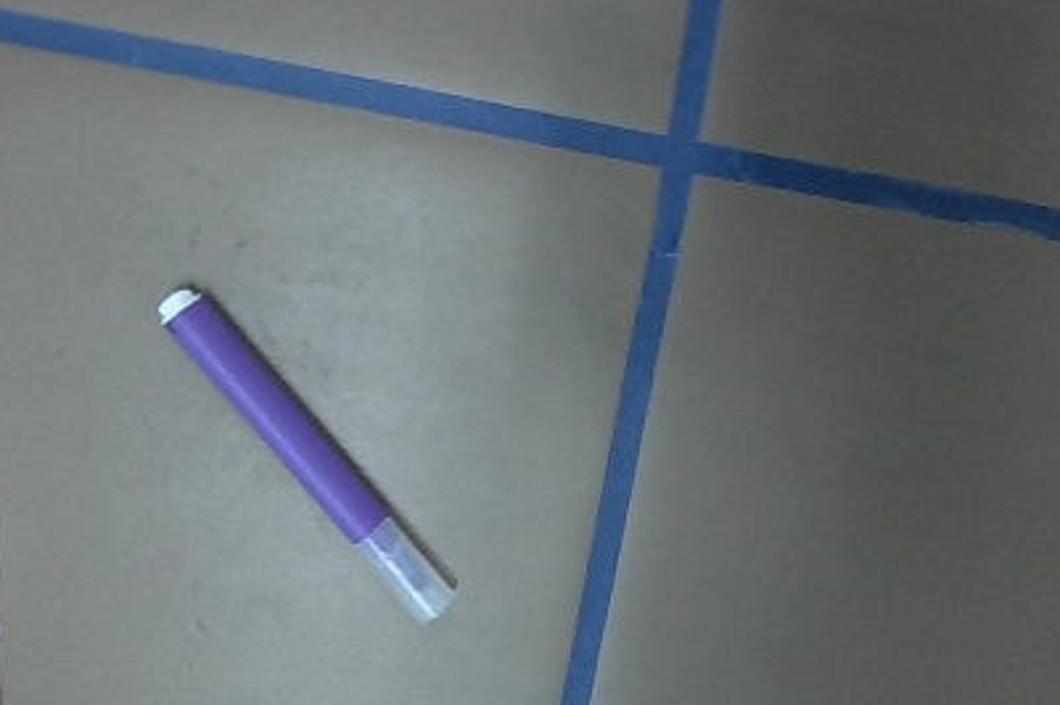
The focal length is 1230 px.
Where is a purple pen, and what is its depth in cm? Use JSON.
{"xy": [199, 323], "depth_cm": 38.4}
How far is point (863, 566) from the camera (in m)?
0.417
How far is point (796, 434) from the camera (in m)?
0.407
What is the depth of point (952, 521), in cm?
41.4
